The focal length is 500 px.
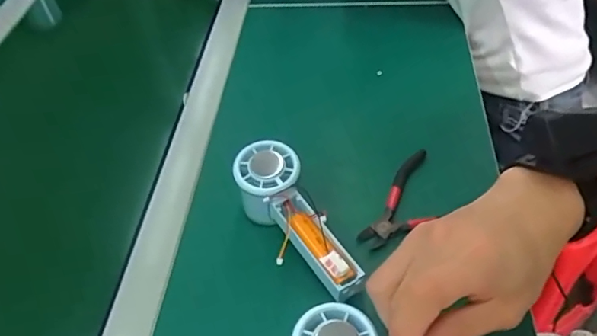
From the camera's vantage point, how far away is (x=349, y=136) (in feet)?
2.465

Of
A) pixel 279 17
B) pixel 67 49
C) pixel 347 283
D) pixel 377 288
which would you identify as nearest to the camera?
pixel 377 288

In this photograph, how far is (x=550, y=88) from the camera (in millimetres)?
640

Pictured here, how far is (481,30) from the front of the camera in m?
0.640

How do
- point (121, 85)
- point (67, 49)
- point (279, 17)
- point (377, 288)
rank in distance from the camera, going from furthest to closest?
point (121, 85) > point (67, 49) > point (279, 17) > point (377, 288)

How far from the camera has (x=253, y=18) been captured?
2.285 feet

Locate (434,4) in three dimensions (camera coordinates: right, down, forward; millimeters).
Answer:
(191, -230, 699)

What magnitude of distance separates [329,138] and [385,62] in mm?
136

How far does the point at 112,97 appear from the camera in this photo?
1040 mm

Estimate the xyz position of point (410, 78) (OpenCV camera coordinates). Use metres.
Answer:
(0.167, -0.133, 0.739)

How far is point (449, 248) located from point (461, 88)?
53.9 cm

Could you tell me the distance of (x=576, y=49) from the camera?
642 mm

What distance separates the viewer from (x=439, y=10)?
2.297ft

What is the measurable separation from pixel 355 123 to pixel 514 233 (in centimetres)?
46.1

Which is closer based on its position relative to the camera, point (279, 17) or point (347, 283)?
point (347, 283)

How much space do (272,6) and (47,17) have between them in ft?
1.364

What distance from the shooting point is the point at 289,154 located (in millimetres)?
437

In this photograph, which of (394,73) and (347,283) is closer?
(347,283)

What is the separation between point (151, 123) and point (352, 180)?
0.554 metres

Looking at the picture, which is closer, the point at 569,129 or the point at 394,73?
the point at 569,129

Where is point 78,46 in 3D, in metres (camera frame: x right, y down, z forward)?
(-0.415, -0.229, 0.940)

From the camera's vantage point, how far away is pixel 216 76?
0.776 m
